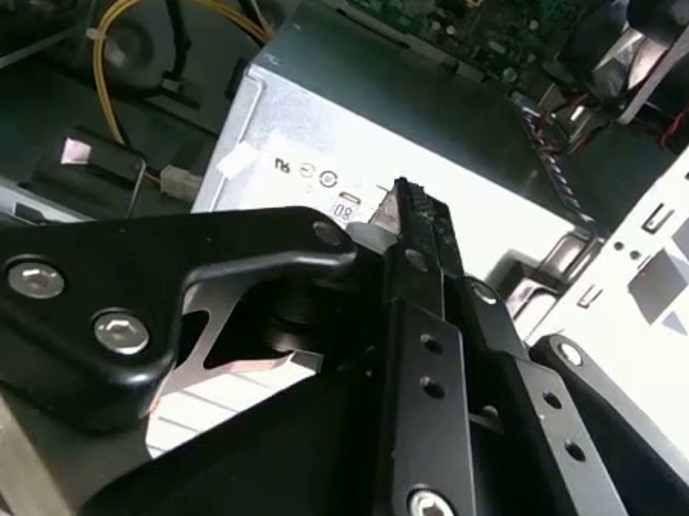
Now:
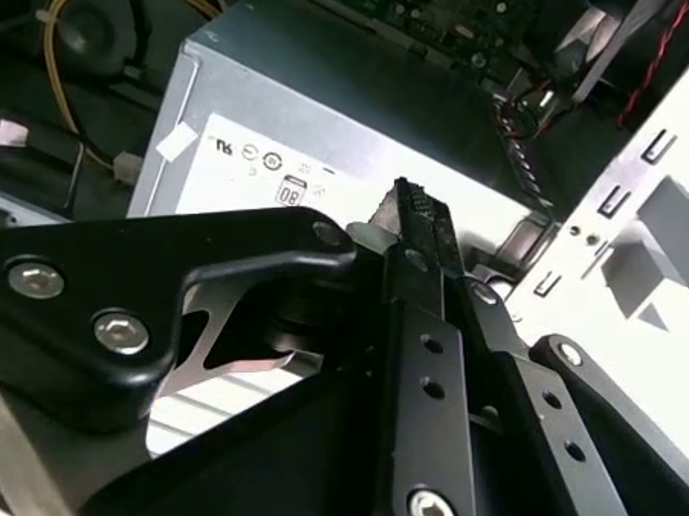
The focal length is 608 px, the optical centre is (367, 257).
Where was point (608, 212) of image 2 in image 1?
[652, 229]
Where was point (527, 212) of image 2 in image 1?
[571, 228]
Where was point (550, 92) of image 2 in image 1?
[581, 107]
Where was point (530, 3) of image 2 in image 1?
[561, 20]
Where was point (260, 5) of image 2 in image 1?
[304, 23]
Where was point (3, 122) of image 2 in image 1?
[69, 142]
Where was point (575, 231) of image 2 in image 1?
[619, 246]
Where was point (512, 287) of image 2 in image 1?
[556, 299]
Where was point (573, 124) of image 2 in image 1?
[608, 140]
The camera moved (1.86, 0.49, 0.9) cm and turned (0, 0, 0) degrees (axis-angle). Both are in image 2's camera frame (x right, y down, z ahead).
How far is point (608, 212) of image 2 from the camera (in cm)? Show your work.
Same point in image 1: (652, 229)
Lens distortion: small
Without the rotation = (652, 229) rotated by (0, 0, 0) degrees = (652, 229)
Parallax in x = 652 - 608 = 44 px
Pixels from centre = 652 - 367 = 285 px
Depth = (focal length * move right - pixels from centre * move ahead) / parallax = (608 * 1.86 - 285 * 0.9) / 44 = (1130.88 - 256.5) / 44 = 874.38 / 44 = 19.9 cm
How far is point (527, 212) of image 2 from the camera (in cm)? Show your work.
Same point in image 1: (571, 228)
Lens distortion: small
Without the rotation = (571, 228) rotated by (0, 0, 0) degrees = (571, 228)
Parallax in x = 571 - 527 = 44 px
Pixels from centre = 571 - 367 = 204 px
Depth = (focal length * move right - pixels from centre * move ahead) / parallax = (608 * 1.86 - 204 * 0.9) / 44 = (1130.88 - 183.6) / 44 = 947.28 / 44 = 21.5 cm
